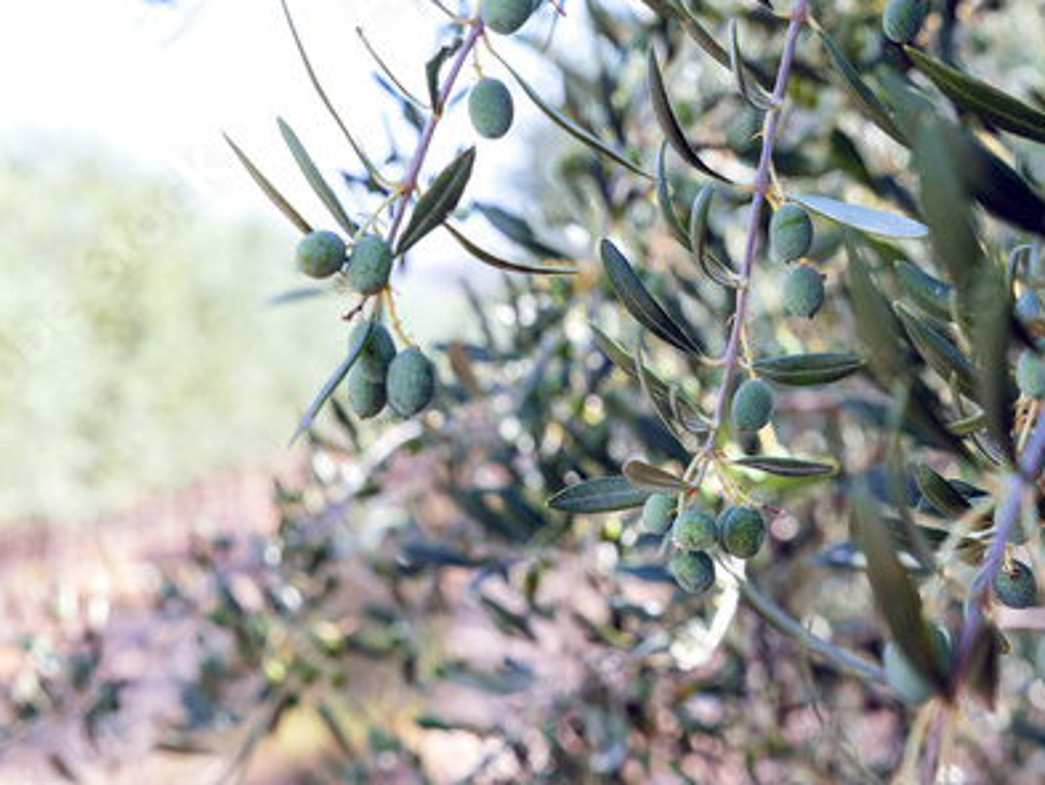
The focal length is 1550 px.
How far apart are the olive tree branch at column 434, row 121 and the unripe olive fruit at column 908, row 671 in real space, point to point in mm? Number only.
218

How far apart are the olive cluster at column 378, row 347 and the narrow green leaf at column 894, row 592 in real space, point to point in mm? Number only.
194

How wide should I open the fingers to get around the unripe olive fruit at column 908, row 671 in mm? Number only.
16

